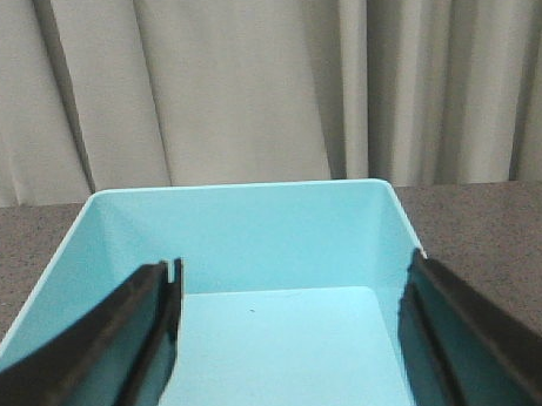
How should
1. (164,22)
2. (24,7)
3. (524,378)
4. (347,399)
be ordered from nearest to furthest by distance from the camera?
(524,378)
(347,399)
(24,7)
(164,22)

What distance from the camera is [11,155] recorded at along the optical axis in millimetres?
644

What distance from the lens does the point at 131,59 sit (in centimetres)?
59.9

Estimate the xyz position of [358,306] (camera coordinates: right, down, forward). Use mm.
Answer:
(72, 86, 483)

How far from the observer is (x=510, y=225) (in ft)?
1.964

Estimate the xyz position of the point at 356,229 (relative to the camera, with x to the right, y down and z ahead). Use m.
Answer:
(0.071, 0.022, 0.480)

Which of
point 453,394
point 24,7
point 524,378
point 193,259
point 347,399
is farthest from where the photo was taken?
point 24,7

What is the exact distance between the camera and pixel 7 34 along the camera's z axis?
579 mm

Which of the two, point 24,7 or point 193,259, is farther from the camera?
point 24,7

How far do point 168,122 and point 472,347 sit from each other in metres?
0.607

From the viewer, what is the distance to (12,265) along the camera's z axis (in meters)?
0.570

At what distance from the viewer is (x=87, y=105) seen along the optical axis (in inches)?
24.18

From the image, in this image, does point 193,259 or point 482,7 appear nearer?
point 193,259

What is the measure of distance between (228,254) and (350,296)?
11.0 cm

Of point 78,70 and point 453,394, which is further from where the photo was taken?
point 78,70

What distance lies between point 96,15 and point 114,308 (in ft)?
1.764

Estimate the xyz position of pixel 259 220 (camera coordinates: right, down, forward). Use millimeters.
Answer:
(-10, 14, 476)

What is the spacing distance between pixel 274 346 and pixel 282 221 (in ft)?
0.323

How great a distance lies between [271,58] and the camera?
2.008ft

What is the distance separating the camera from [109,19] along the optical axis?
1.887 ft

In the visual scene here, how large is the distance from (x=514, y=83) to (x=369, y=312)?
350 mm

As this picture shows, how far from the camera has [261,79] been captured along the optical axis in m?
0.623

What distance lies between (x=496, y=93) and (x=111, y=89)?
0.430m
